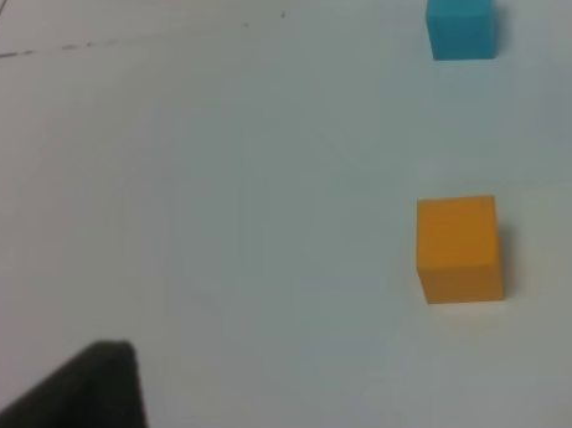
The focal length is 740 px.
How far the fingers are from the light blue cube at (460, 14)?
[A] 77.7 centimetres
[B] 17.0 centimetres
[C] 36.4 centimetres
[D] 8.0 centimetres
C
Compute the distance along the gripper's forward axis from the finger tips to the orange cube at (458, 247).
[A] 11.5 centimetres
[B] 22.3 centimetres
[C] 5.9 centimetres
B
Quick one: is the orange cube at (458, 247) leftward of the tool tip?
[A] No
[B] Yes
A
